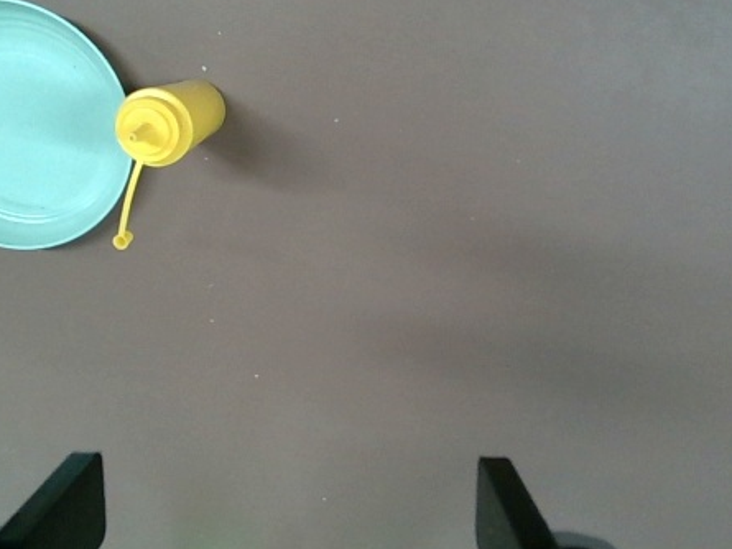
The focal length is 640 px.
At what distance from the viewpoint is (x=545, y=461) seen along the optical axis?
635 mm

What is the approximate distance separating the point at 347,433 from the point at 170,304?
207 mm

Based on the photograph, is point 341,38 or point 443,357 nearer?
point 341,38

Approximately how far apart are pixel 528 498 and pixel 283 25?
0.439 metres

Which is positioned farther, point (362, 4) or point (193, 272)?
point (193, 272)

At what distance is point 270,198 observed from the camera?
0.532m

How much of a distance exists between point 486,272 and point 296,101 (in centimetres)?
21.9

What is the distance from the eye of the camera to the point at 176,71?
493 mm

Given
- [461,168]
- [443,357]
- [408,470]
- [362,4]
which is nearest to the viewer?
[362,4]

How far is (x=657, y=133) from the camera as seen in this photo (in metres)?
0.528

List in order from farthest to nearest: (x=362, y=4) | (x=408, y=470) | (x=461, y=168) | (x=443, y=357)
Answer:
(x=408, y=470) > (x=443, y=357) > (x=461, y=168) > (x=362, y=4)

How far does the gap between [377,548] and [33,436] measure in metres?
0.358

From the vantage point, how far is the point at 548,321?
1.911 feet

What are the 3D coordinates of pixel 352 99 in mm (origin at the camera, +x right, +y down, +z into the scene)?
(-11, -141, 506)

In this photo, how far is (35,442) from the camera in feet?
1.991

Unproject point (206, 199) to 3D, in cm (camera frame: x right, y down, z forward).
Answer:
(-13.5, -6.3, 53.1)

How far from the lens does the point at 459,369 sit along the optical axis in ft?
1.955

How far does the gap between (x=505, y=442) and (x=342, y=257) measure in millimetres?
245

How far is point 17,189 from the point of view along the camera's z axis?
51.6 centimetres

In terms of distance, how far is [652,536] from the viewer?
0.673 meters

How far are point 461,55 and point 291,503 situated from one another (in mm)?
452

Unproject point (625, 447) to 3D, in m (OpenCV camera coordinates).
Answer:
(0.250, 0.167, 0.634)
